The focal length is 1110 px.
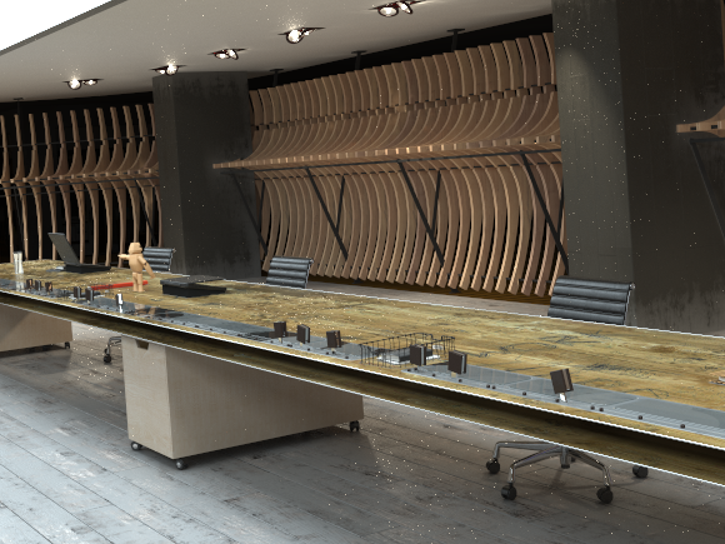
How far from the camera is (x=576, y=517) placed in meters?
4.49

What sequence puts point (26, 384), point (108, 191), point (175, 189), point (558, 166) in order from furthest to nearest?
point (108, 191) → point (175, 189) → point (558, 166) → point (26, 384)

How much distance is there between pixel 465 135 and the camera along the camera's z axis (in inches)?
438

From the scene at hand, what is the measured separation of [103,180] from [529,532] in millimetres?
12217

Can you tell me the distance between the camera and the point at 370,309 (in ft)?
17.2

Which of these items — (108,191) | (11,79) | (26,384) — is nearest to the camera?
(26,384)

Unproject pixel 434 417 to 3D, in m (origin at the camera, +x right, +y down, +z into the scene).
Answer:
(0.39, 0.80, 6.29)

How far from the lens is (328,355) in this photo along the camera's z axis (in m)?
4.05

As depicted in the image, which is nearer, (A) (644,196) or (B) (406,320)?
(B) (406,320)

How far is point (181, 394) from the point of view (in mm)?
5450

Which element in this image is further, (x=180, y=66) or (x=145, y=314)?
(x=180, y=66)

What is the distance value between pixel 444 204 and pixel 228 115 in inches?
156

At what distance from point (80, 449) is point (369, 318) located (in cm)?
201

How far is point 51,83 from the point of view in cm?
1431

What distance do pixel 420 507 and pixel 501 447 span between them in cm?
60

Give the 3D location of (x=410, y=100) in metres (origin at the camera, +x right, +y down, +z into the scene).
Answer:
(0.52, -1.87, 12.09)

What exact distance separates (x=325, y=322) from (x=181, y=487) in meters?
1.06

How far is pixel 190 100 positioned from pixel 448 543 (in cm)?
1079

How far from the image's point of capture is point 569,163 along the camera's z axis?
27.7ft

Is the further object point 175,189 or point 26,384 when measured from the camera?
point 175,189

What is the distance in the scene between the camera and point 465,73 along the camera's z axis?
11.3 metres

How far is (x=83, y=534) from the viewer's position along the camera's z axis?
4.56 meters

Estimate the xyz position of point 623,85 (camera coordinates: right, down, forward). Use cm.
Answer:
(184, -132, 795)
